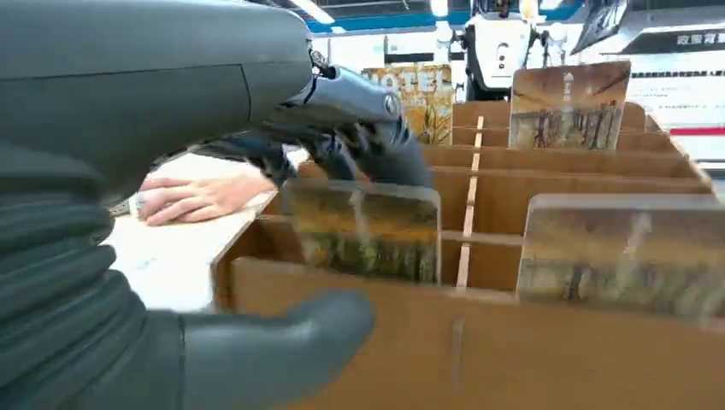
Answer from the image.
Between the surface at column 581, row 352 and the surface at column 434, row 95, how far is it? A rough figure will do. Answer in a sentence.
In the real scene, the surface at column 434, row 95 and the surface at column 581, row 352 are separated by 0.13 m, point to point.
What's the depth to the surface at column 488, row 163? A rough figure will do. Answer in a sentence.
The depth of the surface at column 488, row 163 is 0.18 m.
Which object lies further away from the lens, the surface at column 614, row 369 or the surface at column 574, row 118? Answer in a sentence.
Between the surface at column 574, row 118 and the surface at column 614, row 369, the one that lies farther from the camera is the surface at column 574, row 118.
how far is the surface at column 574, row 118 from the surface at column 614, row 369 in real life
A rough figure will do. Answer in a sentence.
The direct distance between the surface at column 614, row 369 and the surface at column 574, row 118 works out to 0.12 m.
Could you check if the surface at column 581, row 352 is closer to the camera than 0.082 m?
no
